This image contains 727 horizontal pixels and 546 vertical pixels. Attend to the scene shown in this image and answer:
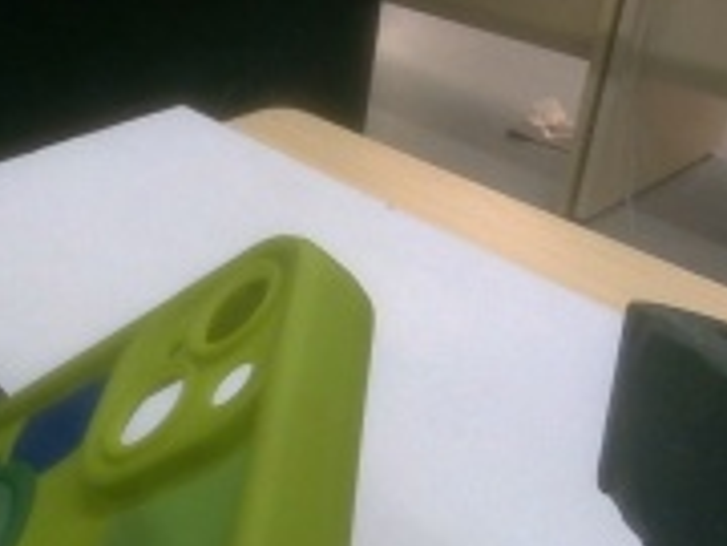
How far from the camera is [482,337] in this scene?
41.2cm

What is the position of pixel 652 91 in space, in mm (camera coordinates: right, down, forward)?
(549, -354, 1853)

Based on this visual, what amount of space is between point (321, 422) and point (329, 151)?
1.719 feet

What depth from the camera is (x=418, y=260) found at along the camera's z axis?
0.465m

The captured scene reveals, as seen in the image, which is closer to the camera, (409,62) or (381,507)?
(381,507)

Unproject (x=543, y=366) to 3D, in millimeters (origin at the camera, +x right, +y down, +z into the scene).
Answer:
(75, 40, 399)

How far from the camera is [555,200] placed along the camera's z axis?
2015 mm

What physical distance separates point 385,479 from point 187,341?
218 millimetres

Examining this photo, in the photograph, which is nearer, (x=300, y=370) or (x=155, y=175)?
(x=300, y=370)

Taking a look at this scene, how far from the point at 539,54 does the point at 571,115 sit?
486 millimetres

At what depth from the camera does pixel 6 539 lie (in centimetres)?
12.1

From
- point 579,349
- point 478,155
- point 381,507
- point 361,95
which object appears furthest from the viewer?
point 478,155

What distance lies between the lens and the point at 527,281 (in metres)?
0.459

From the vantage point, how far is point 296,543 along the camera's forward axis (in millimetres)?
85

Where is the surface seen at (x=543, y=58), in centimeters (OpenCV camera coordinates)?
(52.0, -64.0, 278.6)

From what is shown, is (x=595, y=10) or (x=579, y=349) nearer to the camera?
(x=579, y=349)

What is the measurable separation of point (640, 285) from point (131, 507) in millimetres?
428

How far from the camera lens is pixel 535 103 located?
8.195ft

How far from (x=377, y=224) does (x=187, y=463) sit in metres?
0.397

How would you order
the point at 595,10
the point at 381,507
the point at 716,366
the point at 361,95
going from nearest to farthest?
the point at 716,366, the point at 381,507, the point at 361,95, the point at 595,10

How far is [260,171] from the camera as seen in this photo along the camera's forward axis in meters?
0.537

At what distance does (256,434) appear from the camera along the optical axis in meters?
0.095

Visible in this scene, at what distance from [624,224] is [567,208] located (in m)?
0.123
